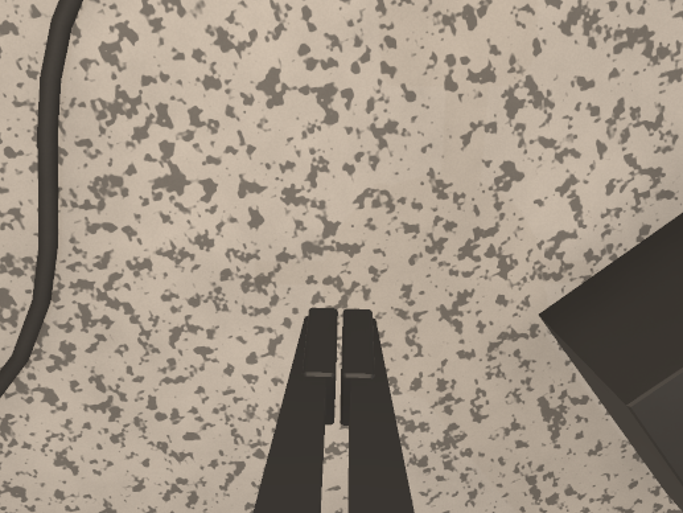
The camera depth at point [556, 161] is twenty-three centimetres.
The camera depth at point [352, 29] is twenty-one centimetres.
The camera depth at point [650, 331] is twenty-one centimetres.
The camera depth at point [4, 455] is twenty-five centimetres.
The camera depth at point [404, 386] is twenty-six centimetres.
The camera depth at point [87, 353] is twenty-four centimetres.
Point [194, 423] appears at a camera distance of twenty-six centimetres.
